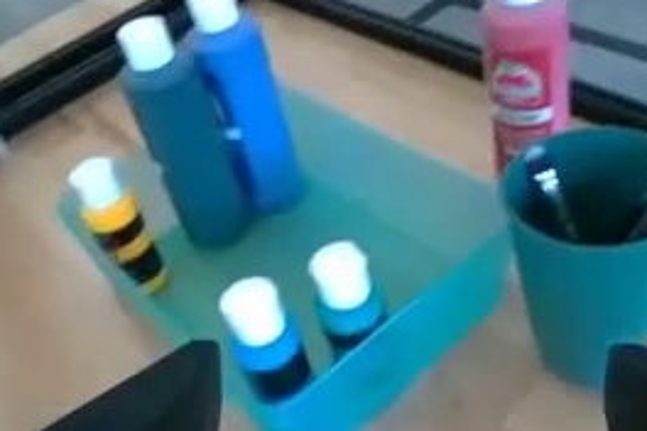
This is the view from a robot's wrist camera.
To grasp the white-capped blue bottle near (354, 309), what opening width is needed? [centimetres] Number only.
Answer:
3.1
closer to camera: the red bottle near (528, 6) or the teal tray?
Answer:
red bottle
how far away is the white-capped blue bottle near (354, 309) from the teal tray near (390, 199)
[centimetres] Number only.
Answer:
16.4
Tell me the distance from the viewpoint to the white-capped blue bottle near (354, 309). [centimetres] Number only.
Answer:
40.0
